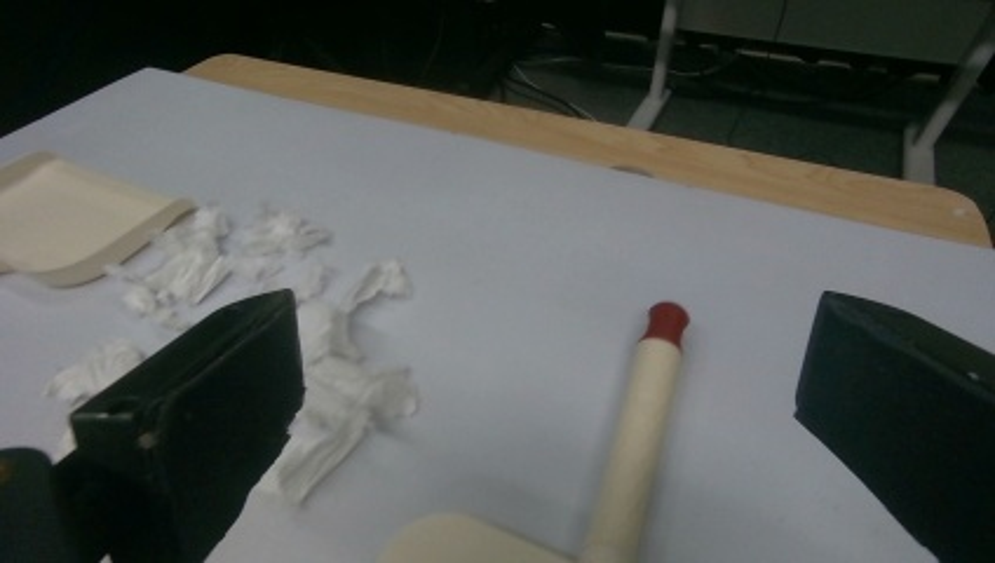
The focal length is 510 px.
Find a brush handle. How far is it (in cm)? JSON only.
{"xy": [613, 533], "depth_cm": 20.8}
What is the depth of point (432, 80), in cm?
164.2
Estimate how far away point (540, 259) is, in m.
0.332
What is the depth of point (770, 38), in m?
1.470
